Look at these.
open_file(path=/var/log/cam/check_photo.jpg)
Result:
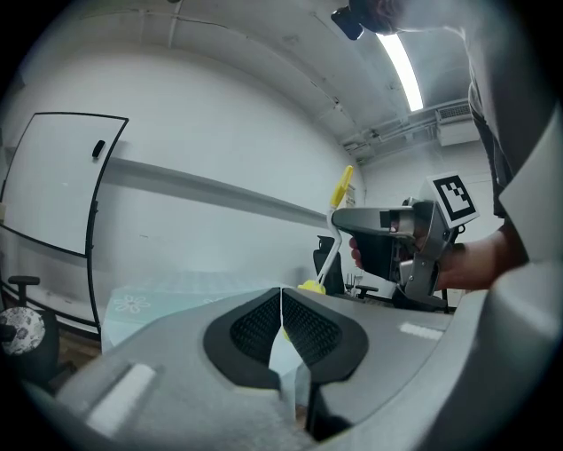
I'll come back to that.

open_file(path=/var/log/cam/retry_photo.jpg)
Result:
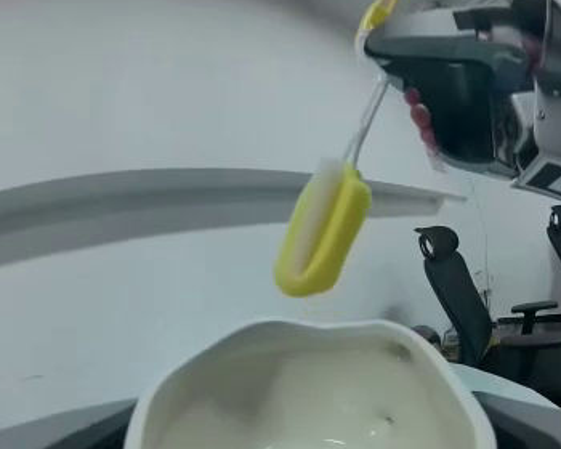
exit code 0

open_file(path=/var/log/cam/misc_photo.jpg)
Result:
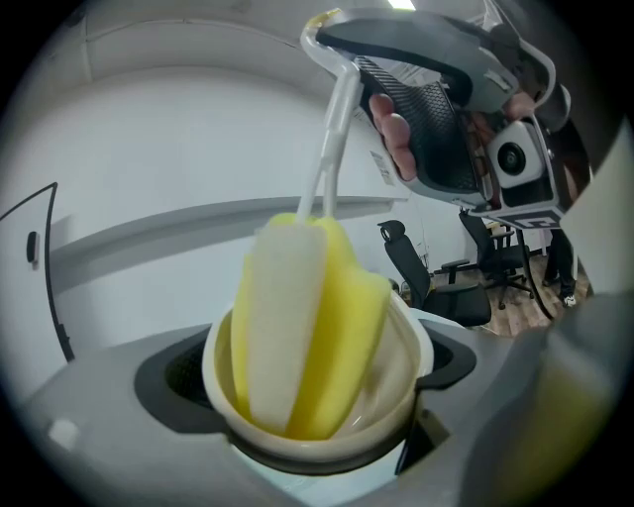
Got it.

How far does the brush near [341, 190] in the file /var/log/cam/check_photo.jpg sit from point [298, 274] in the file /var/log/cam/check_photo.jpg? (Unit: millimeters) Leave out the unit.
1707
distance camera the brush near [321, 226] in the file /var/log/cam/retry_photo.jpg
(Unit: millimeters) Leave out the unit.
156
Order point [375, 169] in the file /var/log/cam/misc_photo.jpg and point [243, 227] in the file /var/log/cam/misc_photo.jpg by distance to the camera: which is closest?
point [243, 227] in the file /var/log/cam/misc_photo.jpg
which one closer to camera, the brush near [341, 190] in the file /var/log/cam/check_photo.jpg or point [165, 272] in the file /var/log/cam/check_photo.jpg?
brush near [341, 190] in the file /var/log/cam/check_photo.jpg
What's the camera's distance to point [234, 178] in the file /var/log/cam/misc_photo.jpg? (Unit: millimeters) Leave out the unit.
794
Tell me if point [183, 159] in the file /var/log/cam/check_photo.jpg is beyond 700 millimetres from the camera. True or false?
true
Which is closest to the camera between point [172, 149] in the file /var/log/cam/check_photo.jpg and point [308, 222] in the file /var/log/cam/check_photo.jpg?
point [172, 149] in the file /var/log/cam/check_photo.jpg
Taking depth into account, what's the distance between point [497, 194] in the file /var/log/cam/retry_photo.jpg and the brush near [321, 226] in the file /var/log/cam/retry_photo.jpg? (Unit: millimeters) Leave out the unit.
3236
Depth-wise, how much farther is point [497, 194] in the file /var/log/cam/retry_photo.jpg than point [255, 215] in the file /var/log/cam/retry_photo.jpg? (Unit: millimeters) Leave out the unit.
1089
